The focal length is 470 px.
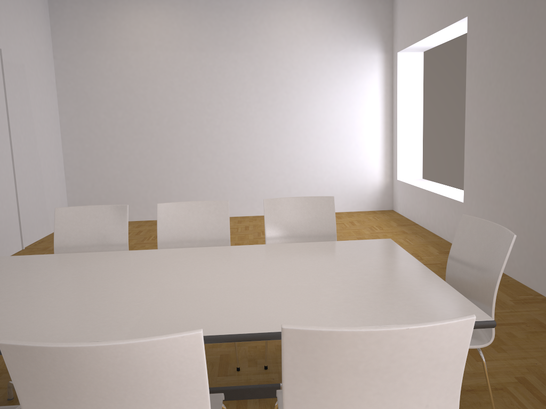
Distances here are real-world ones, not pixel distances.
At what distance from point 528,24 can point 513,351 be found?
8.44 ft

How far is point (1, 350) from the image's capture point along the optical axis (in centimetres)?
110

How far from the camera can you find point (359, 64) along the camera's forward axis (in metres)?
7.36

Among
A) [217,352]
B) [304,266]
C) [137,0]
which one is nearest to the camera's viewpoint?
[304,266]

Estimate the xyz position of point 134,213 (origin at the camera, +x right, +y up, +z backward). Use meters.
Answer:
(-2.21, -0.31, -7.51)

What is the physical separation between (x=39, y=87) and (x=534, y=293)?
648 centimetres

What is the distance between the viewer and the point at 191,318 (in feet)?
5.60

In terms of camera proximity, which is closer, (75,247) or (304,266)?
(304,266)

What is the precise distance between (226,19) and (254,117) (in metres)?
1.52

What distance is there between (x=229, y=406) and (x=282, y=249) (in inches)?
33.5

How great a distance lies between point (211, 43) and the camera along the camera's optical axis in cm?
721

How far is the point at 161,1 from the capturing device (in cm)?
709

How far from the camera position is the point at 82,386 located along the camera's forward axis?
114cm

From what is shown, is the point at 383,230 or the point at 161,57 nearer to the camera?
the point at 383,230

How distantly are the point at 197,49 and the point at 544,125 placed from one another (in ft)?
16.8

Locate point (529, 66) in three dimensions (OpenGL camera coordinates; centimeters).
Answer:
(207, 103, -381)

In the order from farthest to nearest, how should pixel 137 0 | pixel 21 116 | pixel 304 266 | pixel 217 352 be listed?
pixel 137 0
pixel 21 116
pixel 217 352
pixel 304 266

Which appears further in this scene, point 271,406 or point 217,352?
point 217,352

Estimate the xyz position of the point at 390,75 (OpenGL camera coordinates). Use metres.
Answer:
(1.83, 1.87, -7.40)

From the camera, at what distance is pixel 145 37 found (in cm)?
715

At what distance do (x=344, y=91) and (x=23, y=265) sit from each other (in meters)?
5.83

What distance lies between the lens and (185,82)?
7268 millimetres

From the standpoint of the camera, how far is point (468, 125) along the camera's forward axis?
16.1 ft
